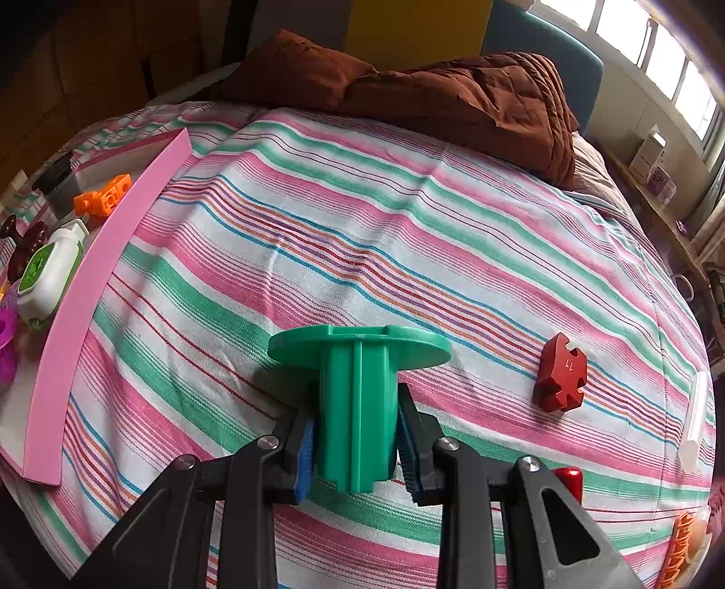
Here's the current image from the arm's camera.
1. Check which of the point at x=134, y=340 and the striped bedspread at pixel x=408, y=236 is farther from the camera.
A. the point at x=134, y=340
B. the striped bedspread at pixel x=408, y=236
B
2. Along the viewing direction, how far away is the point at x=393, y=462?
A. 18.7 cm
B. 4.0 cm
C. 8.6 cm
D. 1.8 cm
C
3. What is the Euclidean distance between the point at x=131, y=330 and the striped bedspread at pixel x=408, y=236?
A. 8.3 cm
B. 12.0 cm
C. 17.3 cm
C
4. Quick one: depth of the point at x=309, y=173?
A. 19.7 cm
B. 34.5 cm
A
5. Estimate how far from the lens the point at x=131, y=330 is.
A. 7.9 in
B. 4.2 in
B
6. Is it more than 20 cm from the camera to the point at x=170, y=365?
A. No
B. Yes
A
